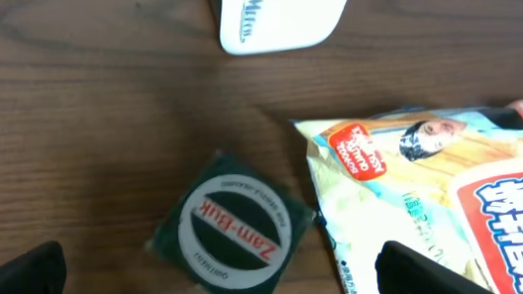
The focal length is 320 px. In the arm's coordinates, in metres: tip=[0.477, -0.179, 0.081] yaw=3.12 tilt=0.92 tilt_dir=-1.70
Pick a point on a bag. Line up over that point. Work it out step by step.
Bag: pixel (435, 196)
Going straight down, the gripper lands at: (199, 276)
Offset right in the image ≈ 0.107 m
Offset up in the image ≈ 0.034 m
Image right, in the arm's axes = (cos(yaw), sin(yaw)) = (cos(3.12), sin(3.12)) = (-1.000, 0.022)
Image up, in the arm's axes = (-sin(yaw), cos(yaw)) = (-0.022, -1.000)
Move = offset right × image right + offset up × image up = 0.107 × (-1.000, 0.022) + 0.034 × (-0.022, -1.000) = (-0.108, -0.032) m
New position = tip + move = (0.477, -0.179) + (-0.108, -0.032) = (0.369, -0.211) m
Length of the move = √((-0.108)² + (-0.032)²) = 0.113 m
Lined up already (within 0.02 m)? 0.113 ≥ 0.02, so no
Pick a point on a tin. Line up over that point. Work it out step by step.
Tin: pixel (233, 236)
Going straight down, the gripper lands at: (199, 276)
Offset right in the image ≈ 0.016 m
Offset up in the image ≈ 0.018 m
Image right, in the arm's axes = (cos(yaw), sin(yaw)) = (cos(3.12), sin(3.12)) = (-1.000, 0.022)
Image up, in the arm's axes = (-sin(yaw), cos(yaw)) = (-0.022, -1.000)
Move = offset right × image right + offset up × image up = 0.016 × (-1.000, 0.022) + 0.018 × (-0.022, -1.000) = (-0.016, -0.018) m
New position = tip + move = (0.477, -0.179) + (-0.016, -0.018) = (0.461, -0.197) m
Length of the move = √((-0.016)² + (-0.018)²) = 0.024 m
Lined up already (within 0.02 m)? 0.024 ≥ 0.02, so no
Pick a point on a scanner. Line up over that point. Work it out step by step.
Scanner: pixel (281, 8)
Going straight down, the gripper lands at: (199, 276)
Offset right in the image ≈ 0.045 m
Offset up in the image ≈ 0.158 m
Image right, in the arm's axes = (cos(yaw), sin(yaw)) = (cos(3.12), sin(3.12)) = (-1.000, 0.022)
Image up, in the arm's axes = (-sin(yaw), cos(yaw)) = (-0.022, -1.000)
Move = offset right × image right + offset up × image up = 0.045 × (-1.000, 0.022) + 0.158 × (-0.022, -1.000) = (-0.048, -0.157) m
New position = tip + move = (0.477, -0.179) + (-0.048, -0.157) = (0.429, -0.336) m
Length of the move = √((-0.048)² + (-0.157)²) = 0.164 m
Lined up already (within 0.02 m)? 0.164 ≥ 0.02, so no
